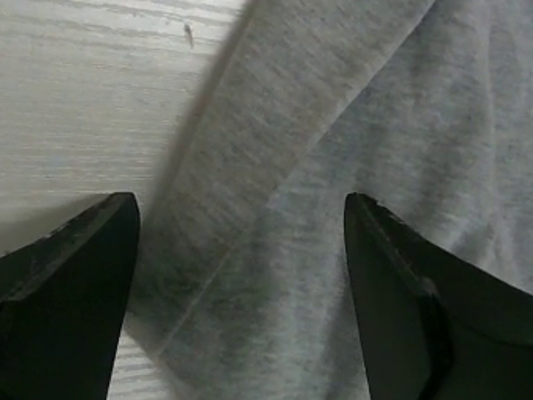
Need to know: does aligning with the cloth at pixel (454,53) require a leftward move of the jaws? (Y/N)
N
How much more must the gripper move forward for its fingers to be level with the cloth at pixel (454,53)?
5.2 cm.
